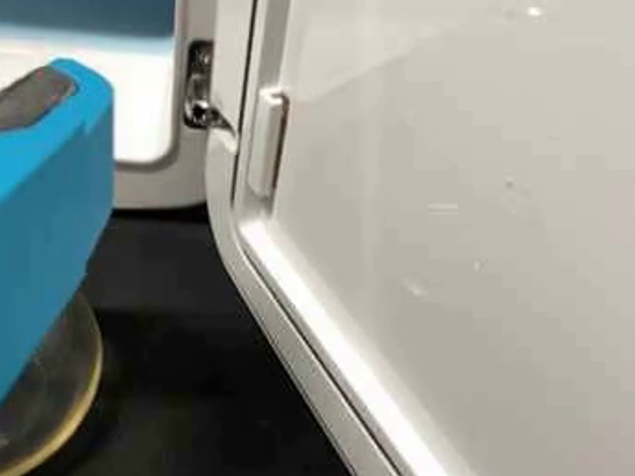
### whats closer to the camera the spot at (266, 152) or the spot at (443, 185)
spot at (443, 185)

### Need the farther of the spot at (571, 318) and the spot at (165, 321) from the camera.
spot at (165, 321)

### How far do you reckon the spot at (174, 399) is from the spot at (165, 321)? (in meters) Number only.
0.038

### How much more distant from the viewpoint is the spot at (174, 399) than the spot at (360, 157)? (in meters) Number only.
0.068

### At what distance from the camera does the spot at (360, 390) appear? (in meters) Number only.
0.231

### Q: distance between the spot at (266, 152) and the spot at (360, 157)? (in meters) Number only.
0.048

